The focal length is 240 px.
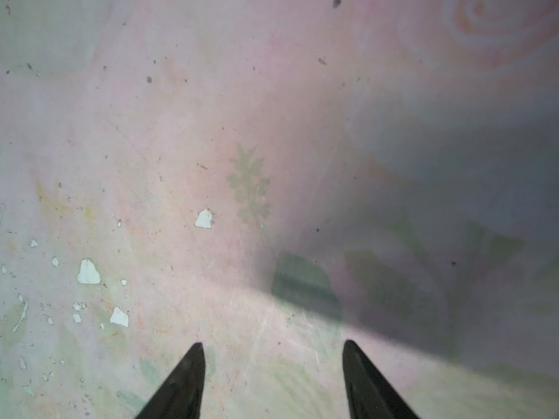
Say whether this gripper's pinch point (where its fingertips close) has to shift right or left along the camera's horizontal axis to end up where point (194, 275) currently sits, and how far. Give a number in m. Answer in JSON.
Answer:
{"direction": "left", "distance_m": 0.048}

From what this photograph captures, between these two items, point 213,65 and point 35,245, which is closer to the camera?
point 213,65

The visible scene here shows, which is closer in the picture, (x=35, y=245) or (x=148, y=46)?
(x=148, y=46)

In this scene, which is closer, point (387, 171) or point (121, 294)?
point (387, 171)

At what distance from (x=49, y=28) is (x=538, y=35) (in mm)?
237

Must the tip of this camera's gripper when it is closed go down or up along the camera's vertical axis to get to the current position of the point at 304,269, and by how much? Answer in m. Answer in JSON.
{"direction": "up", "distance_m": 0.025}

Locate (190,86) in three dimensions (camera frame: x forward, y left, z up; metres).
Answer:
(0.117, 0.045, 0.058)

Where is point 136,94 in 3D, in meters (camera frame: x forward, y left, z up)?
(0.126, 0.079, 0.059)

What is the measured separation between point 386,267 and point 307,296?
0.038 m

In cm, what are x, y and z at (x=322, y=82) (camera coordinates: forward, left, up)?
(10.3, -1.8, 5.1)

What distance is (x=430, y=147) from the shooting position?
9.8 centimetres

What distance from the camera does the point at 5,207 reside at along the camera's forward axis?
16.4 cm

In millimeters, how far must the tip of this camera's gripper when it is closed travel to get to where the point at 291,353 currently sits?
35

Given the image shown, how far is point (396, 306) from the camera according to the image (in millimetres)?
108

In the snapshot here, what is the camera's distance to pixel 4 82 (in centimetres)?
14.9

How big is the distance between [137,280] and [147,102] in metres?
0.099

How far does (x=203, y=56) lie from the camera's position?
11.4cm

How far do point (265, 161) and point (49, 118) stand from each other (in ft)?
0.492

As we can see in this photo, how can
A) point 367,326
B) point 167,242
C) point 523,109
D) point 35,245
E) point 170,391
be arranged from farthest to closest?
point 35,245 → point 167,242 → point 367,326 → point 523,109 → point 170,391

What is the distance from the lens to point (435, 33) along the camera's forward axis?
93 millimetres

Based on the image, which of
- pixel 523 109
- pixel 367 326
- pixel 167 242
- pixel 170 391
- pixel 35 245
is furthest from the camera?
pixel 35 245

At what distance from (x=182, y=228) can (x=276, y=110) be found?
0.077 meters

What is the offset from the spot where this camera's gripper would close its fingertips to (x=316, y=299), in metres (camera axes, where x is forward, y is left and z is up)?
(0.022, -0.019, 0.011)

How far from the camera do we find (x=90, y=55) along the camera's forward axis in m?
0.130

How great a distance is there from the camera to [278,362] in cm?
12.5

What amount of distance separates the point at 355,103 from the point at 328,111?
1.1 centimetres

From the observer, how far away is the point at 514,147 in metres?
0.092
